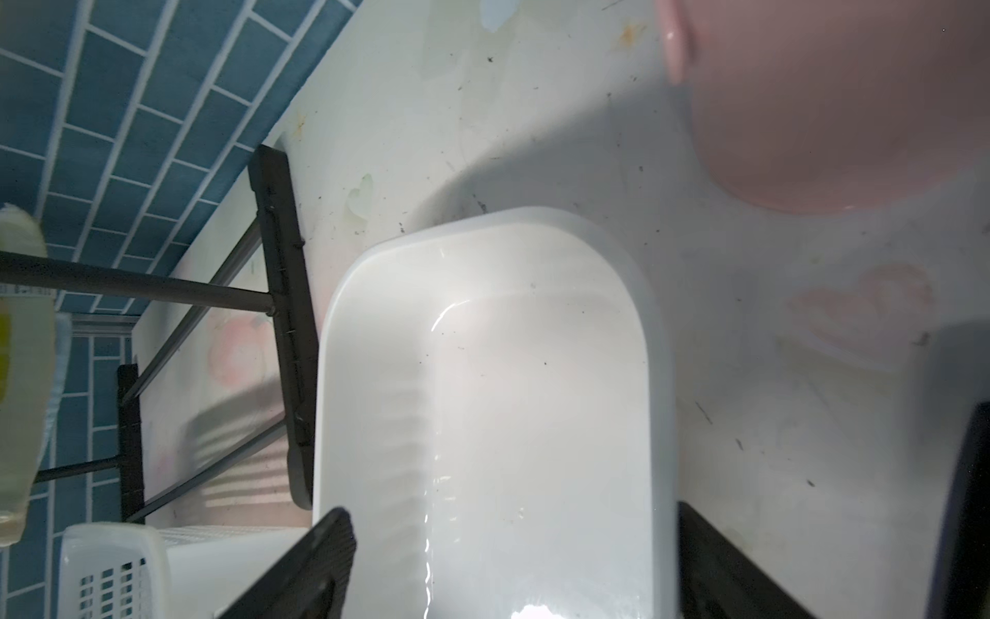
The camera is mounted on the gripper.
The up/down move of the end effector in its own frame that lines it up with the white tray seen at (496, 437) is 0.05 m down.
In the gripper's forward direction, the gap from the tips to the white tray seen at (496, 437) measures 0.08 m.
